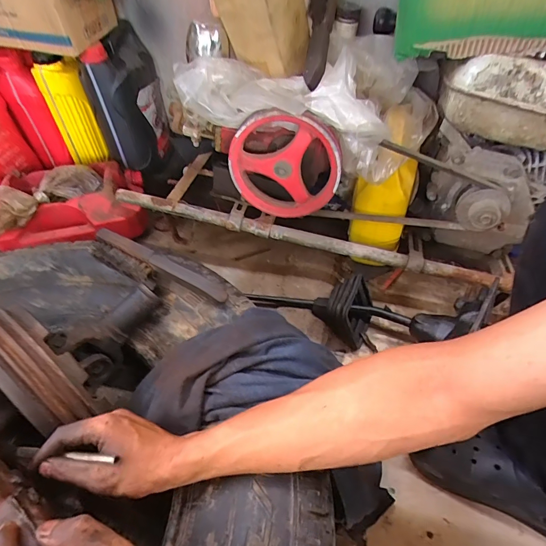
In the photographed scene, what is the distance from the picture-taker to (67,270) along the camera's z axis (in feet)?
1.79

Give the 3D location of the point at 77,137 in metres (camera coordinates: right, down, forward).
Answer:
(-0.447, -0.310, 0.831)

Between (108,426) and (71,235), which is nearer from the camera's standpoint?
(108,426)

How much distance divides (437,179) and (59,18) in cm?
68.9

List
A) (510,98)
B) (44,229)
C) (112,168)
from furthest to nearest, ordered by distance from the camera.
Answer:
1. (112,168)
2. (44,229)
3. (510,98)

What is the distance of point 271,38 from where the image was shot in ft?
1.89

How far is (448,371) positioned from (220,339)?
23.5cm

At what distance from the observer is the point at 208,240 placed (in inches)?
31.97

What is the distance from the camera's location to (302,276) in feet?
2.39

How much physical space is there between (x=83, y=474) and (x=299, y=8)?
0.69m

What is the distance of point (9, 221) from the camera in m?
0.68

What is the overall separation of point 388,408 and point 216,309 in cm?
25.8

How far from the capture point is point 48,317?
0.53 metres

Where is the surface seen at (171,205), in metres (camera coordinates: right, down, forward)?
(-0.193, -0.129, 0.689)

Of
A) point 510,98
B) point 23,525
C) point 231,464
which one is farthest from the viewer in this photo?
point 510,98

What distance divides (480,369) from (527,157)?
0.48 m

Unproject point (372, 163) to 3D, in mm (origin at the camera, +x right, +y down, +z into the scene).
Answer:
(158, -174, 575)

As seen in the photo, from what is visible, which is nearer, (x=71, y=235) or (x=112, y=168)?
(x=71, y=235)

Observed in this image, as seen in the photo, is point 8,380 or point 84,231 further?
point 84,231

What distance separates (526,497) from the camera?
1.484 feet

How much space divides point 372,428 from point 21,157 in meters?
0.96

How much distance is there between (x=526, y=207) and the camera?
0.60 meters

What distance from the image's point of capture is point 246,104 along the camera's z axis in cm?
55.5
